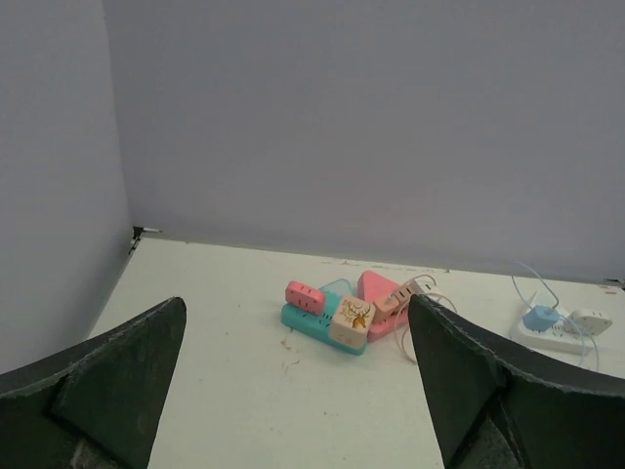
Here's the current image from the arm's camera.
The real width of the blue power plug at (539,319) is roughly 6 centimetres.
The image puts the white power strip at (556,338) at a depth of 69 centimetres.
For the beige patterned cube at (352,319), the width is 5 centimetres.
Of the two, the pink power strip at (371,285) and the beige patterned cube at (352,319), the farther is the pink power strip.
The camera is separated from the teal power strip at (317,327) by 62 centimetres.
